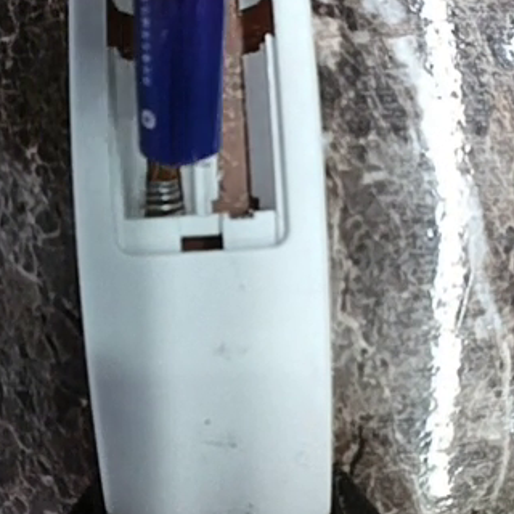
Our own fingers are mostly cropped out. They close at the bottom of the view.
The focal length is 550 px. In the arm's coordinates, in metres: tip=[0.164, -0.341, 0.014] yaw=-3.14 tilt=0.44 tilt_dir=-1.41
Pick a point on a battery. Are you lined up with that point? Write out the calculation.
Battery: at (179, 4)
Spot straight below the gripper: (223, 498)
Offset right in the picture ≈ -0.001 m
Offset up in the picture ≈ 0.075 m
Picture right, in the arm's axes = (cos(yaw), sin(yaw)) = (cos(-3.14), sin(-3.14)) = (-1.000, -0.002)
Picture up, in the arm's axes = (-sin(yaw), cos(yaw)) = (0.002, -1.000)
Move = offset right · picture right + offset up · picture up = -0.001 · (-1.000, -0.002) + 0.075 · (0.002, -1.000) = (0.001, -0.075) m
Goal = tip + move = (0.164, -0.341) + (0.001, -0.075) = (0.165, -0.416) m
Length of the move = √(0.001² + (-0.075)²) = 0.075 m
Lined up (within 0.02 m)? 0.075 ≥ 0.02, so no
